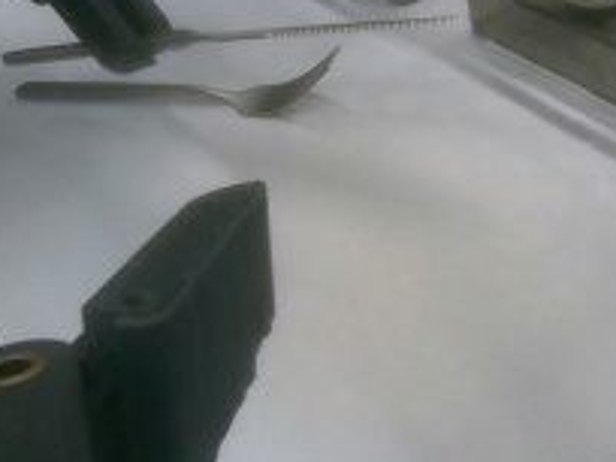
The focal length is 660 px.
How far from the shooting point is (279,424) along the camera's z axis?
0.208m

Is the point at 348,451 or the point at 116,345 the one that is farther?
the point at 348,451

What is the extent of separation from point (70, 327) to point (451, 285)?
0.451 feet

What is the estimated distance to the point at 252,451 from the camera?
0.672ft

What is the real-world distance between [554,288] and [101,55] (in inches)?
8.43

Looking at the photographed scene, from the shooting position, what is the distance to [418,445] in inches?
7.51

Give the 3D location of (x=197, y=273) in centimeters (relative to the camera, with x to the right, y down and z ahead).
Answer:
(-1.2, 0.5, 7.7)

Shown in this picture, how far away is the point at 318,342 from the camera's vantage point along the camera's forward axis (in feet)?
0.731

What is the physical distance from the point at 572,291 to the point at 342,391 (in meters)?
0.081

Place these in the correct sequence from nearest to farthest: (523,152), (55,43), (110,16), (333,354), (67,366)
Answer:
(67,366) < (333,354) < (523,152) < (110,16) < (55,43)

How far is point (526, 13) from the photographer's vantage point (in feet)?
0.880

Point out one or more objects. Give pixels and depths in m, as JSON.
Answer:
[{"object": "fork", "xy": [182, 95], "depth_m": 0.340}, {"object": "knife", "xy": [288, 28], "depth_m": 0.359}]

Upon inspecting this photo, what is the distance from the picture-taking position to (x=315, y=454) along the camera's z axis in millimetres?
198

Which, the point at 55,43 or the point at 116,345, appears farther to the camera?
the point at 55,43

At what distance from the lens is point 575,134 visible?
0.253 meters

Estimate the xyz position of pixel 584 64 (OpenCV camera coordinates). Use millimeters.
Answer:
(115, -69, 256)

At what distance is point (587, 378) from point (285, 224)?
0.415 feet

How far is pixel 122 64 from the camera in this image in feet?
0.986
